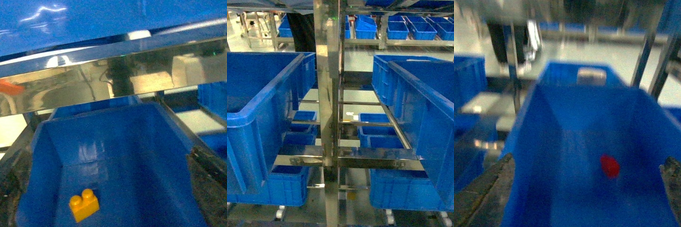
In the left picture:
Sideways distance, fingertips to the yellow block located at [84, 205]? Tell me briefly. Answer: 0.7 inches left, approximately.
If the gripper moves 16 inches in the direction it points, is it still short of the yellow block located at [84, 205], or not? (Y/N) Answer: N
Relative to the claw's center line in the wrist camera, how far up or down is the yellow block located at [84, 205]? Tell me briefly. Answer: Looks like 14.1 inches down.
